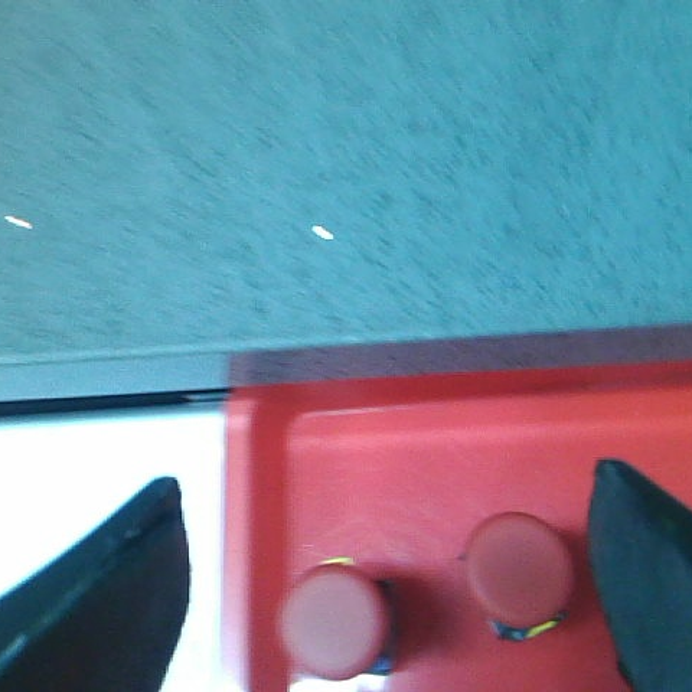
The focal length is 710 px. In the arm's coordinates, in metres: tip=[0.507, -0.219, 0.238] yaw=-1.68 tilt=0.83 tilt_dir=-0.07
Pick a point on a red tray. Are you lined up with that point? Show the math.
Red tray: at (376, 472)
Where the gripper would land if lowered vertically: (418, 631)
Offset right in the picture ≈ -0.017 m
Offset up in the picture ≈ 0.070 m
Picture right, in the arm's axes = (cos(yaw), sin(yaw)) = (cos(-1.68), sin(-1.68)) = (-0.109, -0.994)
Picture up, in the arm's axes = (-sin(yaw), cos(yaw)) = (0.994, -0.109)
Move = offset right · picture right + offset up · picture up = -0.017 · (-0.109, -0.994) + 0.070 · (0.994, -0.109) = (0.071, 0.009) m
New position = tip + move = (0.507, -0.219) + (0.071, 0.009) = (0.578, -0.210) m
Distance to move = √(0.071² + 0.009²) = 0.072 m
Lined up (within 0.02 m)? 0.072 ≥ 0.02, so no
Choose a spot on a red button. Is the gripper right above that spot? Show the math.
Red button: at (518, 558)
Where the gripper would land if lowered vertically: (418, 631)
Offset right in the picture ≈ 0.036 m
Offset up in the picture ≈ 0.017 m
Picture right, in the arm's axes = (cos(yaw), sin(yaw)) = (cos(-1.68), sin(-1.68)) = (-0.109, -0.994)
Picture up, in the arm's axes = (-sin(yaw), cos(yaw)) = (0.994, -0.109)
Move = offset right · picture right + offset up · picture up = 0.036 · (-0.109, -0.994) + 0.017 · (0.994, -0.109) = (0.013, -0.038) m
New position = tip + move = (0.507, -0.219) + (0.013, -0.038) = (0.520, -0.257) m
Distance to move = √(0.013² + (-0.038)²) = 0.040 m
Lined up (within 0.02 m)? 0.040 ≥ 0.02, so no
